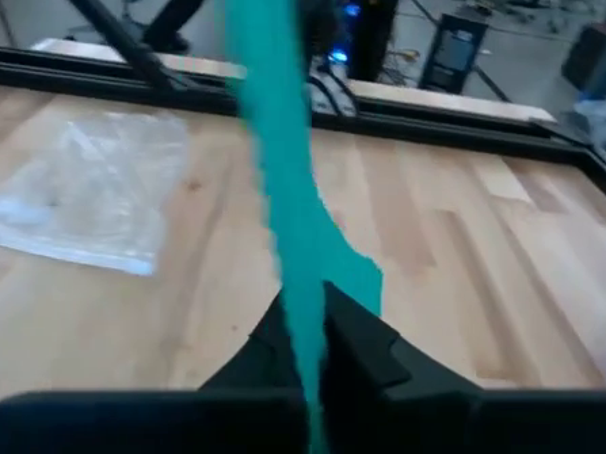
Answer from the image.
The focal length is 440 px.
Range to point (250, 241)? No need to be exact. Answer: 34 cm
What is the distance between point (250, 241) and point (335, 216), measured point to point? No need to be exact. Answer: 9 cm
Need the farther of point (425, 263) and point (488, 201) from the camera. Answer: point (488, 201)
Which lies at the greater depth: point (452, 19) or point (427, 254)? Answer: point (452, 19)
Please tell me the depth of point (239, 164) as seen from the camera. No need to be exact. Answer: 43 cm
